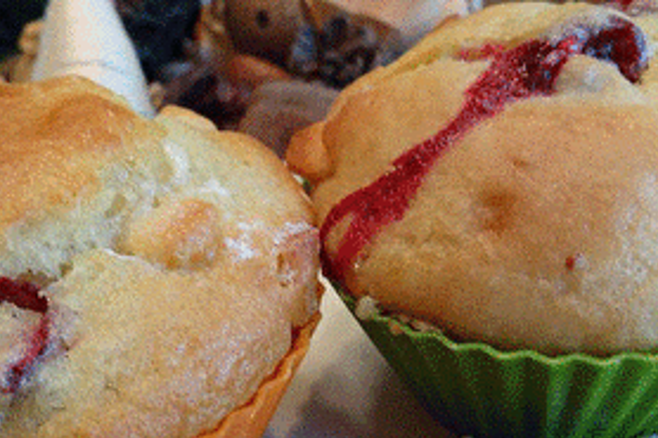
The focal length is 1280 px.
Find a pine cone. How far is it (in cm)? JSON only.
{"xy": [342, 50], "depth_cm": 31.3}
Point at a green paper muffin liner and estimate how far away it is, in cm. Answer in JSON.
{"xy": [573, 379], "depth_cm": 16.4}
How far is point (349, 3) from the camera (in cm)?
32.4
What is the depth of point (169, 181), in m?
0.164
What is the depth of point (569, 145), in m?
0.161
